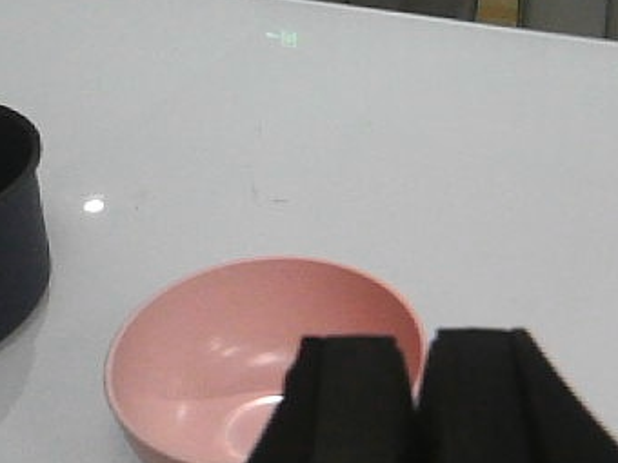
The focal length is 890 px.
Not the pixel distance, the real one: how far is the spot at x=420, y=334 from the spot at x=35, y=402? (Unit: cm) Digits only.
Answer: 19.1
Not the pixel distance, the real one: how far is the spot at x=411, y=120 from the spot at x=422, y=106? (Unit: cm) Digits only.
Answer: 2.8
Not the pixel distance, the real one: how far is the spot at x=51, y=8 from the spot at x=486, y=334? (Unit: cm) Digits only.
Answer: 89.3
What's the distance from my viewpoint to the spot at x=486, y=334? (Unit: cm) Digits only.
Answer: 10.7
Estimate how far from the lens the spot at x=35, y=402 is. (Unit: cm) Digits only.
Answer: 45.4
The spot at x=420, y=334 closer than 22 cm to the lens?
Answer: nope
